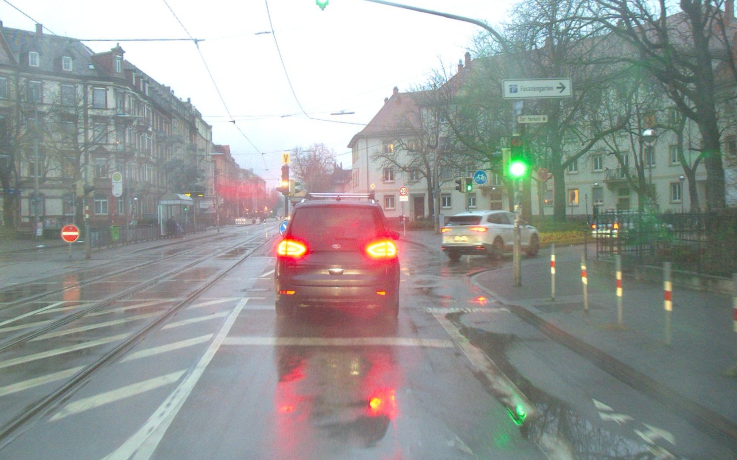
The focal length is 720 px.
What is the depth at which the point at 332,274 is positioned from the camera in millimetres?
9681

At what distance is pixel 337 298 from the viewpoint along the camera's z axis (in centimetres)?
960

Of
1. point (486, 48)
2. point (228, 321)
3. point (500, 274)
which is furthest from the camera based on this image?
point (500, 274)

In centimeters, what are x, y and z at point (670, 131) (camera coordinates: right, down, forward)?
(2538, -789, 5967)

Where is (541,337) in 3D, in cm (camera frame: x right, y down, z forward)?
(218, 129, 904)

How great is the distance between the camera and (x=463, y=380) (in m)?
6.90

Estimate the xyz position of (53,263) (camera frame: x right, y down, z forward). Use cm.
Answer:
(-1138, 116, 2601)

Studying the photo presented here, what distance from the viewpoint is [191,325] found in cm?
1000

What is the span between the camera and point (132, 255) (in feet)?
88.7

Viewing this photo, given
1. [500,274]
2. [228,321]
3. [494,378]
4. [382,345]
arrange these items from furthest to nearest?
1. [500,274]
2. [228,321]
3. [382,345]
4. [494,378]

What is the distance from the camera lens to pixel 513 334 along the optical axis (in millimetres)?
9529

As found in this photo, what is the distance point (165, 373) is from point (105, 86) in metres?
76.7

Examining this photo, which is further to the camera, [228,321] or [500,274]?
[500,274]

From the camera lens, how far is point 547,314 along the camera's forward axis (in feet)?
34.6

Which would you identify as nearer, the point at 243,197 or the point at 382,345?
the point at 382,345

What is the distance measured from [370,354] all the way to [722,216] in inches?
295

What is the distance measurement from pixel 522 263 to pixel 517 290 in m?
7.70

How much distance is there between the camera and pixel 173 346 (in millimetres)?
8290

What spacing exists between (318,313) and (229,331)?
119cm

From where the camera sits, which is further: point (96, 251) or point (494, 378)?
point (96, 251)

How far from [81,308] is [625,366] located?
23.1 m

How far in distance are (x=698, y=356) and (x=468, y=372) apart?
234 centimetres

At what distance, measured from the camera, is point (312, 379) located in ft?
31.0
